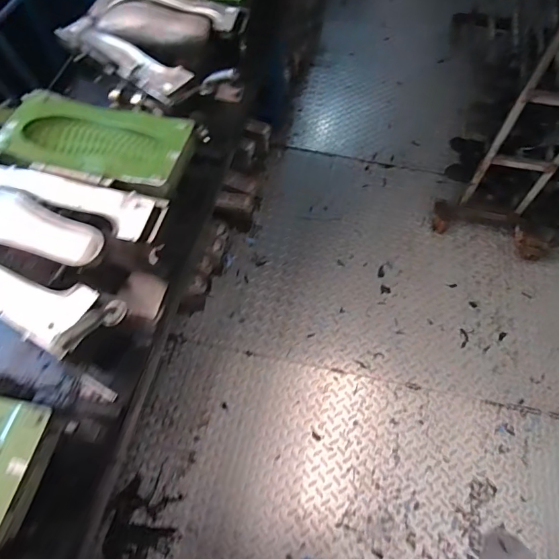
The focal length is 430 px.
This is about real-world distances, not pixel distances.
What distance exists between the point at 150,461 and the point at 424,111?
6.054ft

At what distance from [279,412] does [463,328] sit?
2.407 feet

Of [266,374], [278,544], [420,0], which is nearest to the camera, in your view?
[278,544]

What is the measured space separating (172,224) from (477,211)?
4.408ft

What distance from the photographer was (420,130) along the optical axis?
6.397ft

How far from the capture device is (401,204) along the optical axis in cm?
178.9

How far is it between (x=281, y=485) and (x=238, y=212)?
90.4 cm

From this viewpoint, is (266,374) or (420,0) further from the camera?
(420,0)

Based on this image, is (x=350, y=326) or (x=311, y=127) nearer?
(x=350, y=326)

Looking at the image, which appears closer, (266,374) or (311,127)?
(266,374)

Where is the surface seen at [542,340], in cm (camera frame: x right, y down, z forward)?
(96.5, 22.0, 154.1)

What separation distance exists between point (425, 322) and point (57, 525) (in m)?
1.228

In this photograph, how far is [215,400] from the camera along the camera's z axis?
4.822ft

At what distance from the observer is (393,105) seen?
2.024 meters

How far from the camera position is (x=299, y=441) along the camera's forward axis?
1405 mm

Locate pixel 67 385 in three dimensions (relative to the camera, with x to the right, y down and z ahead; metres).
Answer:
(-0.381, 0.188, 0.827)

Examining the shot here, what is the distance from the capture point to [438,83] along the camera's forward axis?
202.6 centimetres

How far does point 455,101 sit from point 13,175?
188.6 centimetres

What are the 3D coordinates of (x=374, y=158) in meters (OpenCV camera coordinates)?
(0.435, -0.552, 1.902)

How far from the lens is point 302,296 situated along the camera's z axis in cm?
161.1

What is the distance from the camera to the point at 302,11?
7.014 ft

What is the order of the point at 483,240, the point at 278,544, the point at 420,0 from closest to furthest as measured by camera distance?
the point at 278,544
the point at 483,240
the point at 420,0

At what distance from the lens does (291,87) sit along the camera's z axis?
206.3cm
